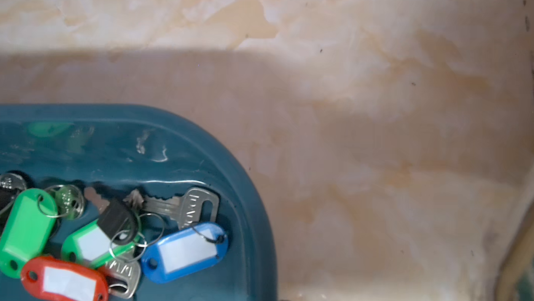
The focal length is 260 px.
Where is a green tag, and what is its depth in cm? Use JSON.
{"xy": [28, 227], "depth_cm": 13.7}
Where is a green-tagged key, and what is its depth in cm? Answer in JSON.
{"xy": [86, 243], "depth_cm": 13.7}
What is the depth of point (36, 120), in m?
0.09
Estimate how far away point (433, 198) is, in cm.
13.9
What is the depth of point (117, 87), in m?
0.15
